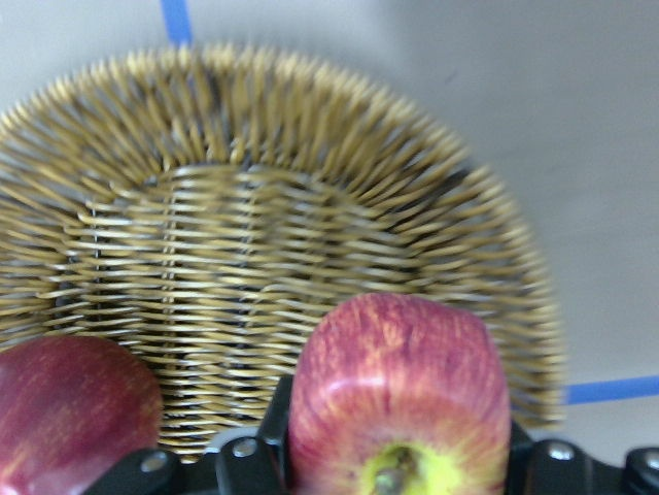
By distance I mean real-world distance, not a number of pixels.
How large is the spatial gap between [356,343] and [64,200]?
0.15 metres

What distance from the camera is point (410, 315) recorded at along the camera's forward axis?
0.397 ft

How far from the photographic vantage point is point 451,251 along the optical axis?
0.631ft

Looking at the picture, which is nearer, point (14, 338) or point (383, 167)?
point (383, 167)

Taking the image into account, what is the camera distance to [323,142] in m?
0.18

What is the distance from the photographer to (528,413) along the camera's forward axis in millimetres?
198

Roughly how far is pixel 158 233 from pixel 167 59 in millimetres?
73

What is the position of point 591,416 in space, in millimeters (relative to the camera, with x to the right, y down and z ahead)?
(119, 79, 226)

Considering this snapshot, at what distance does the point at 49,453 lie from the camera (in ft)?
0.50

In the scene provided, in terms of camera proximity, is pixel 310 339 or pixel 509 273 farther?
pixel 509 273

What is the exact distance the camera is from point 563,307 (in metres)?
0.21

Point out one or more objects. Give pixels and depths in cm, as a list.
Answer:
- apple [402,396]: 10.7 cm
- basket [258,237]: 20.2 cm

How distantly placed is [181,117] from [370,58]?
0.07 m

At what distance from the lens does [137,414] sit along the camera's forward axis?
0.591ft

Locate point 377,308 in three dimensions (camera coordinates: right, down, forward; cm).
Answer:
(1.0, 1.6, 12.4)

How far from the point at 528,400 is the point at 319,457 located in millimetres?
118

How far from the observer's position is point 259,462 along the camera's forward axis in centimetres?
10.3

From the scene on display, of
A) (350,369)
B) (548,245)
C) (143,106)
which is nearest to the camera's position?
(350,369)
